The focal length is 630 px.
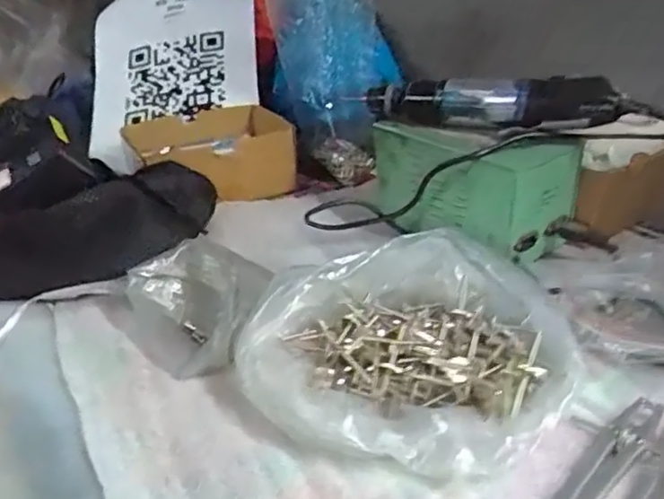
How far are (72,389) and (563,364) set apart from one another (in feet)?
0.974

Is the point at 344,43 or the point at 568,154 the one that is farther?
the point at 344,43

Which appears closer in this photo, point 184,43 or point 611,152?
point 611,152

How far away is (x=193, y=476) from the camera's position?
1.098ft

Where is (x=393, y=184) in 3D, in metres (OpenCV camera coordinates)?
(0.055, -0.058, 0.558)

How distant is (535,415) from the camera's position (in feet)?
1.127

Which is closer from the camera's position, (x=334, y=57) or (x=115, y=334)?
(x=115, y=334)

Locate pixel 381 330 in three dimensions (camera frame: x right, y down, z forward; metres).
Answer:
(0.033, 0.053, 0.412)

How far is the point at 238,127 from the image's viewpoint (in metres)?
0.712

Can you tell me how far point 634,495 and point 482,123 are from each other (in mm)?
305

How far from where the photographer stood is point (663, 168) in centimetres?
55.4

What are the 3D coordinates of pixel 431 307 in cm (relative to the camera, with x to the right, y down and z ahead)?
(6.8, 4.0, 43.2)

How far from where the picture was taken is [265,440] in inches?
13.98

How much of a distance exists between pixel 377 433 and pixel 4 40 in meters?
1.292

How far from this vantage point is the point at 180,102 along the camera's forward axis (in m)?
0.761

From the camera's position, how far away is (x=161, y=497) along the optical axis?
32.3cm

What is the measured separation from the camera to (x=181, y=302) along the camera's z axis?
18.72 inches

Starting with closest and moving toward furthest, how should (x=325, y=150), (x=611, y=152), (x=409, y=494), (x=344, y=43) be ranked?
(x=409, y=494) < (x=611, y=152) < (x=344, y=43) < (x=325, y=150)

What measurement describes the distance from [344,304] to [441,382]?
91 mm

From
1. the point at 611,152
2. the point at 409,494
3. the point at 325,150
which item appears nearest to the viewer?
the point at 409,494

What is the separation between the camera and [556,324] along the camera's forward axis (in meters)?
0.401

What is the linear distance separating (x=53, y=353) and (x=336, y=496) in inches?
8.87

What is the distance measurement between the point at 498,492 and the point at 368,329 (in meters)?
0.134
